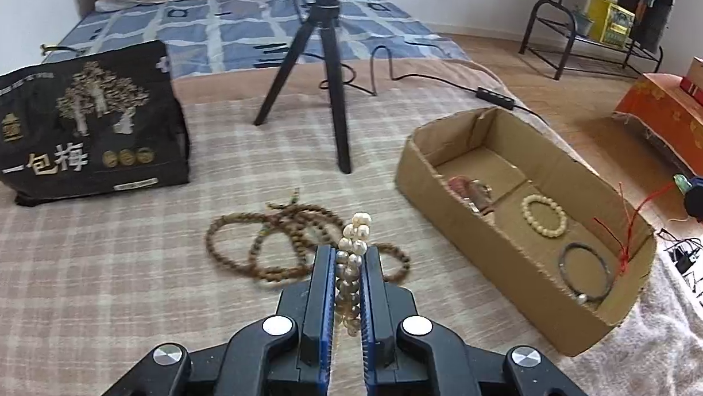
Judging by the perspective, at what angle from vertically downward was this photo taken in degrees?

about 46 degrees

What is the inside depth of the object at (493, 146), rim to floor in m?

about 0.057 m

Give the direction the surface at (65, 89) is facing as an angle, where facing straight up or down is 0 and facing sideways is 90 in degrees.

about 87 degrees

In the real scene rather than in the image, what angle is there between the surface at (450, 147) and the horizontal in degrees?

about 79 degrees

